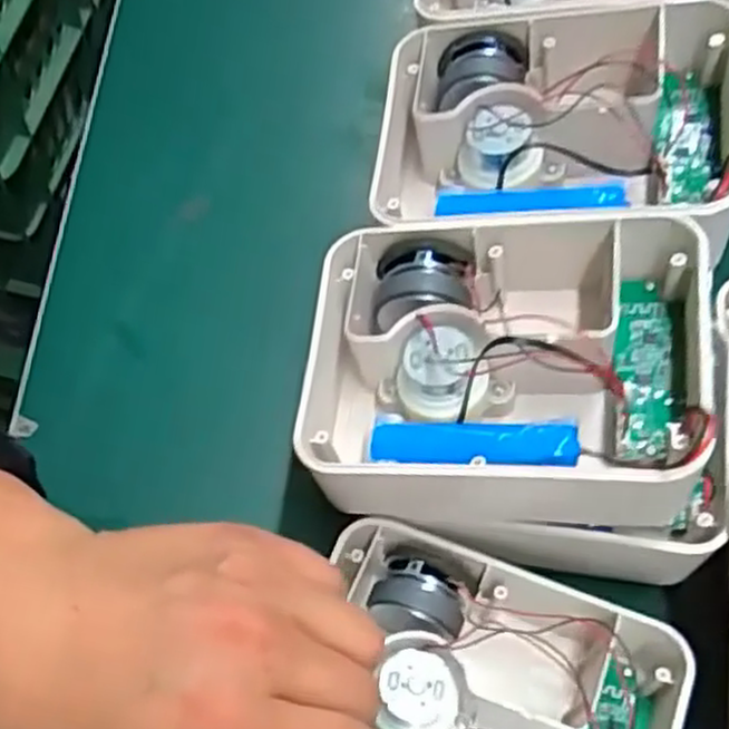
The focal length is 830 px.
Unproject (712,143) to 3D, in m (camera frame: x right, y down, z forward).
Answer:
(0.130, -0.080, 0.345)

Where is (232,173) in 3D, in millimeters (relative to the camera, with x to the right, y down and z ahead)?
(-75, -101, 478)

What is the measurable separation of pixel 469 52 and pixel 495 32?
0.52 inches

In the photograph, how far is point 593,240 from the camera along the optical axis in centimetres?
30.5

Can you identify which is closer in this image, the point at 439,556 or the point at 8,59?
the point at 439,556

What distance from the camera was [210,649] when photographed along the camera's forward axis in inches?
8.07

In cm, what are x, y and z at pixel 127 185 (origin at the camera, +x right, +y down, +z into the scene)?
(-13.4, -9.6, 48.0)

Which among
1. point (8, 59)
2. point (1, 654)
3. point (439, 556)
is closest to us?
point (1, 654)

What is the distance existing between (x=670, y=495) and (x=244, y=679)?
137mm

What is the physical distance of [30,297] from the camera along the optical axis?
0.636 m

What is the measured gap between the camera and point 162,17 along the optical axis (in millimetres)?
539

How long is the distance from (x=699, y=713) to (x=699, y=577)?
2.03 inches

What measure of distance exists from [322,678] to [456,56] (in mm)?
252

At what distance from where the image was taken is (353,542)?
301 millimetres

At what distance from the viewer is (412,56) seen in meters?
0.365

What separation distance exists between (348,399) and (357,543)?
56 millimetres

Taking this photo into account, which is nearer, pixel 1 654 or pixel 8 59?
pixel 1 654

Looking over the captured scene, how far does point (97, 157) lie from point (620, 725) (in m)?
0.397

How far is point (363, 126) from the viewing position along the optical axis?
1.504 ft

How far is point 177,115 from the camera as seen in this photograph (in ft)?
1.637

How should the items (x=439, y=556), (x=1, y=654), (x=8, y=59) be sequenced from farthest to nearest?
(x=8, y=59)
(x=439, y=556)
(x=1, y=654)

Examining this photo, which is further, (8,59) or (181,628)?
(8,59)

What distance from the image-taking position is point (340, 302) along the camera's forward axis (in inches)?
12.60
